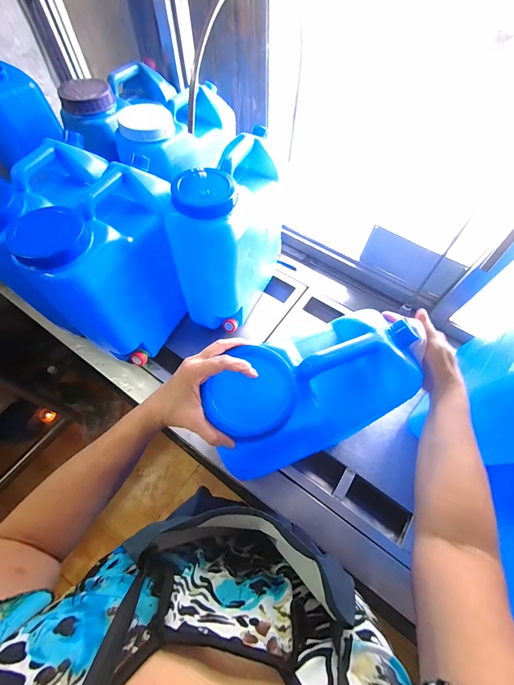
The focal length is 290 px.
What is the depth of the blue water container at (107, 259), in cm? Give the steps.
Edge pixels: (118, 163), (120, 358)
True size ≈ 46.0 cm
Apparent size = sqrt((120 - 118)^2 + (358 - 163)^2) = 195 px
Distance from the camera = focal length * true size / apparent size = 290 * 46.0 / 195 = 68.4 cm
